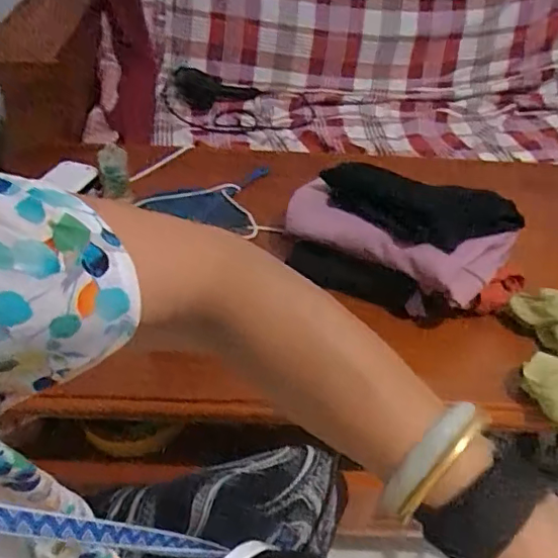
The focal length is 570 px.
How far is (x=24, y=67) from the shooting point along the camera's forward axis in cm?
148.2

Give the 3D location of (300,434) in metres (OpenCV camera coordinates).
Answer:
(0.027, 0.190, 0.692)

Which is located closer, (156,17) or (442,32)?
(156,17)

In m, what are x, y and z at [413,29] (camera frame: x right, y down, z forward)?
(0.398, -0.735, 1.670)

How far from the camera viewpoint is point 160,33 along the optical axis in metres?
1.47

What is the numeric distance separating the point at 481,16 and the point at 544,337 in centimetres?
118.0

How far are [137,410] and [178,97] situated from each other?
3.127ft

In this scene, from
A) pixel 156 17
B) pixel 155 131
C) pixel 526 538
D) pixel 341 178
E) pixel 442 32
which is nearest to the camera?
pixel 526 538

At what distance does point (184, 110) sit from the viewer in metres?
1.41

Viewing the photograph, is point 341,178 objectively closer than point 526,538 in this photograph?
No

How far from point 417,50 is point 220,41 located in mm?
543

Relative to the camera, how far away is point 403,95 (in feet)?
5.11

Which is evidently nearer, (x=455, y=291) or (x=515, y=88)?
(x=455, y=291)

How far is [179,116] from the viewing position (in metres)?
1.41

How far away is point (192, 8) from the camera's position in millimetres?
1462

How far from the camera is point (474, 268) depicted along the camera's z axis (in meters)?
0.74

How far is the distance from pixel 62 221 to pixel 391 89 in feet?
4.90

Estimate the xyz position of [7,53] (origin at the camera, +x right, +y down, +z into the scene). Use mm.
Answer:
(-720, -600, 1503)

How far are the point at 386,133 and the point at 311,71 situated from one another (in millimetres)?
350

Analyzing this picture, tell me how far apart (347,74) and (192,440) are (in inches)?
49.95

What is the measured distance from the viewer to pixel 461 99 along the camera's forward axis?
157.4 cm

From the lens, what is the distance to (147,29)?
55.54 inches

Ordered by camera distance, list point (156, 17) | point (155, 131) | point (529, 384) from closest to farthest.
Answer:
1. point (529, 384)
2. point (155, 131)
3. point (156, 17)
